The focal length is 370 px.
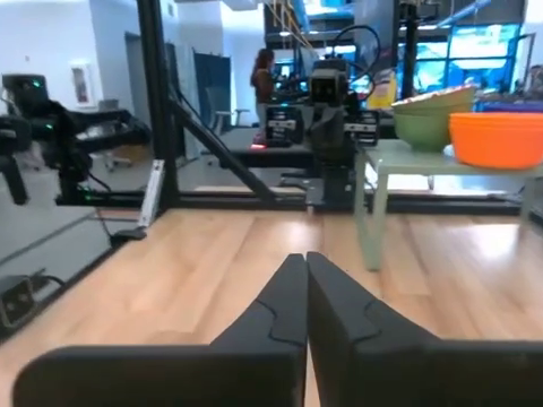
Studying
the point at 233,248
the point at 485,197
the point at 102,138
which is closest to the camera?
the point at 233,248

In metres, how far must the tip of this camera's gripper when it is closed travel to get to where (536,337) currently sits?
0.39

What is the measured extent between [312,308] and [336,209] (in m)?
0.67

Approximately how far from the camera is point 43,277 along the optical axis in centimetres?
45.1

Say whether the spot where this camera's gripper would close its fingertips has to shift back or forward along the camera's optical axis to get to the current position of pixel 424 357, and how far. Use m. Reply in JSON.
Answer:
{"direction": "back", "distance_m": 0.068}

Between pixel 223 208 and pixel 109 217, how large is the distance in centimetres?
25.7

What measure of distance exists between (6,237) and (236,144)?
2.27 meters

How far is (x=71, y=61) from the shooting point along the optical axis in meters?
4.05

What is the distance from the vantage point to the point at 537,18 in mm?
3836

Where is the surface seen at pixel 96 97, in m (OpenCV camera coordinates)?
(-1.989, -1.202, 4.179)

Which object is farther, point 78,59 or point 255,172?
point 78,59

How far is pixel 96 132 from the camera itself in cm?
86.0

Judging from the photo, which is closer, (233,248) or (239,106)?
(233,248)

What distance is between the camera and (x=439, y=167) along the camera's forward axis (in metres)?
0.46

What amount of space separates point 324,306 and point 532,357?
47 millimetres

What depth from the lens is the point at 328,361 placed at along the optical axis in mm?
77

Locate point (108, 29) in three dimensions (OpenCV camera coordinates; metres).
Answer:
(-1.855, -1.970, 4.165)

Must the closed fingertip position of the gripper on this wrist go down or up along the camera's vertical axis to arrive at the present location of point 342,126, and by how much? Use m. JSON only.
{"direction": "up", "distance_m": 0.138}

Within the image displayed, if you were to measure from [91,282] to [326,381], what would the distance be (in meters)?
0.50

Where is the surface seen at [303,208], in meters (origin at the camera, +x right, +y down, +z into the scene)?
(0.066, 0.011, 0.760)

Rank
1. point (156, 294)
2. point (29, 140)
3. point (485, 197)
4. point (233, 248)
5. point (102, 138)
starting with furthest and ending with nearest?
point (102, 138), point (485, 197), point (29, 140), point (233, 248), point (156, 294)

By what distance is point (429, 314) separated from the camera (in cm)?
41.4

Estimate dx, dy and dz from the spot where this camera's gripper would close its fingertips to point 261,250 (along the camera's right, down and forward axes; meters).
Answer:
(-0.026, 0.055, 0.478)

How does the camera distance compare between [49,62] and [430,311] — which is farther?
[49,62]

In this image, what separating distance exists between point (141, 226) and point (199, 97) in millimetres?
3904

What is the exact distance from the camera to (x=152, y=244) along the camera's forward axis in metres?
0.62

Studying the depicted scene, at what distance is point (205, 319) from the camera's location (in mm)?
417
